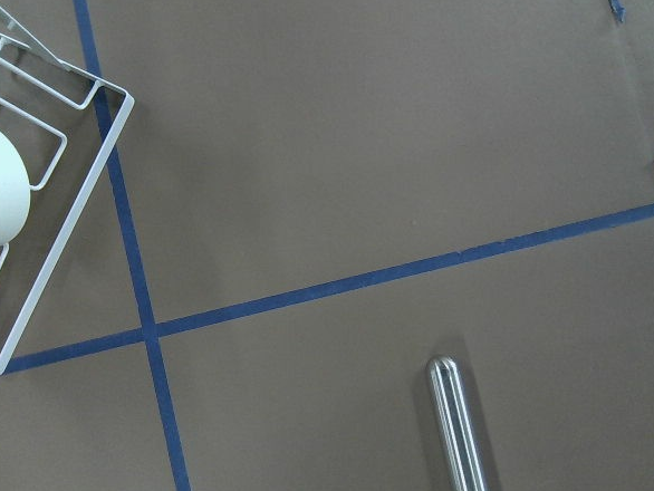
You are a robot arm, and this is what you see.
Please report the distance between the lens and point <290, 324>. approx. 37.8 cm
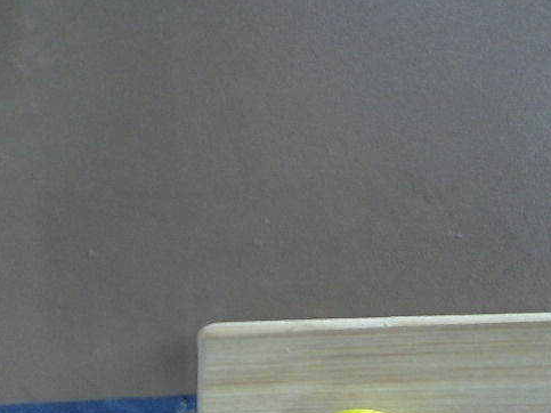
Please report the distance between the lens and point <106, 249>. approx. 21.5 cm
